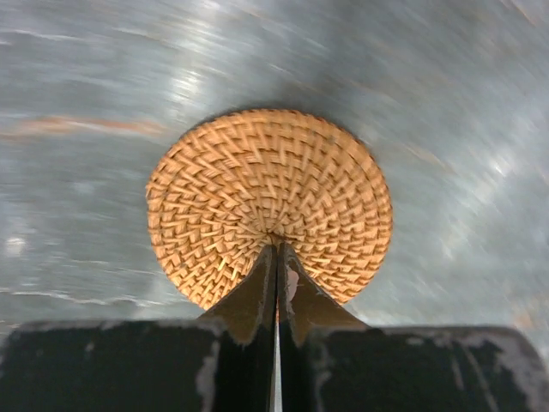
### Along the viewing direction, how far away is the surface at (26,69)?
Its depth is about 127 mm.

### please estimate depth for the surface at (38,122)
Approximately 136 mm.

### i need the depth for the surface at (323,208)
141 mm or so.

